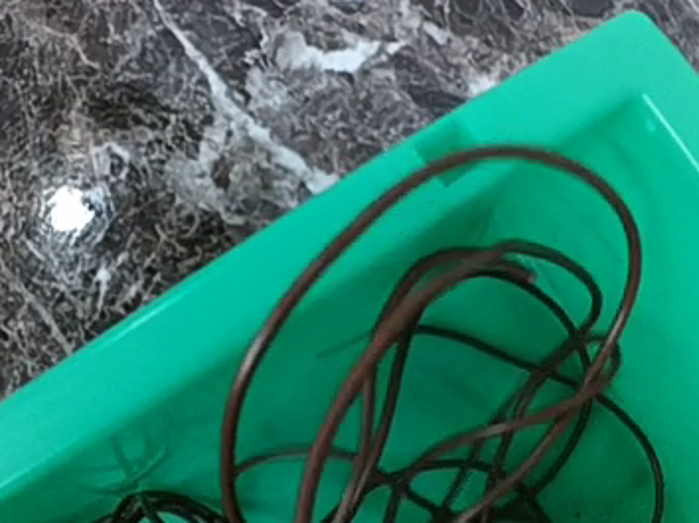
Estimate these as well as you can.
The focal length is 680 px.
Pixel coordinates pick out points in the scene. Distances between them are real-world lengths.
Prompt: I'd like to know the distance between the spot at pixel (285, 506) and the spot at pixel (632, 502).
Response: The distance is about 7.8 cm.

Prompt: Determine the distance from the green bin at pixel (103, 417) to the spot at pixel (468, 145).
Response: Best guess: 5.4 cm.

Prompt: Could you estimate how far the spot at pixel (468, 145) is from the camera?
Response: The spot at pixel (468, 145) sits about 8.0 cm away.

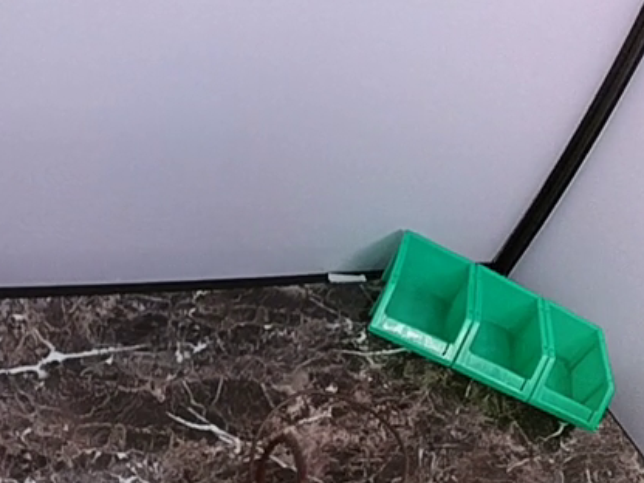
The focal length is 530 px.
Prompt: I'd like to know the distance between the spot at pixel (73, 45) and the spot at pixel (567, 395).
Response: The distance is about 78.6 cm.

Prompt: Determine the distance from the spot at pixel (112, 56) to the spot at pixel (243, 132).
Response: Best guess: 17.2 cm.

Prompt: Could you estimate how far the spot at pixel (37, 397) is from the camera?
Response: The spot at pixel (37, 397) sits about 44.9 cm away.

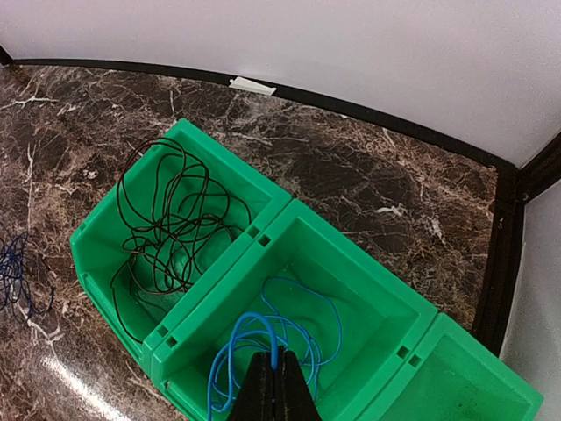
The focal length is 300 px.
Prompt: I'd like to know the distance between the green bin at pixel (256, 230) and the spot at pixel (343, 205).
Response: The distance is about 11.1 cm.

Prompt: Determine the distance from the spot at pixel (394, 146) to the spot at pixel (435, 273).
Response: Best guess: 13.6 cm.

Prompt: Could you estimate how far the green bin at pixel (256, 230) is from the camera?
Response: The green bin at pixel (256, 230) sits about 19.7 cm away.

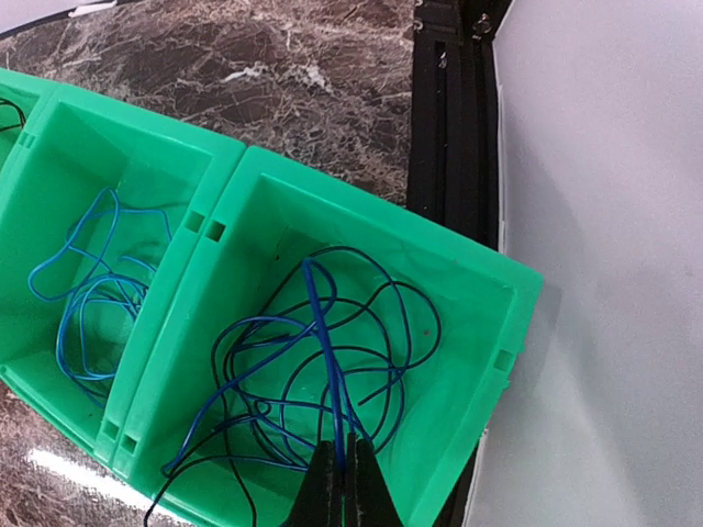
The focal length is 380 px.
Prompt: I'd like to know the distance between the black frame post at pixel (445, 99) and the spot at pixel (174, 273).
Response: The distance is about 21.7 cm.

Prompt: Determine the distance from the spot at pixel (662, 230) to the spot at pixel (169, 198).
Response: Best guess: 24.4 cm.

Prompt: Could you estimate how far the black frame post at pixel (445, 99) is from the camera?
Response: The black frame post at pixel (445, 99) sits about 24.5 cm away.

